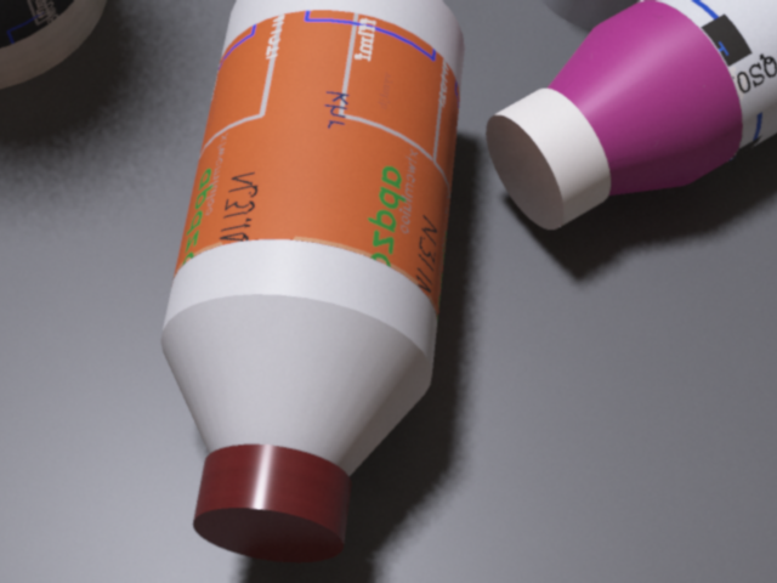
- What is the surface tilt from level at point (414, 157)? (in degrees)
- Roughly 48 deg
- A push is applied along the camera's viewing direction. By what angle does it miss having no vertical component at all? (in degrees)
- Roughly 60 deg
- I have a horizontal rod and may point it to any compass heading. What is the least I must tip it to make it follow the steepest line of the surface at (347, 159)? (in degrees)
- Roughly 15 deg
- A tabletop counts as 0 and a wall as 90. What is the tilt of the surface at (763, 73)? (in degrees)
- Roughly 49 deg
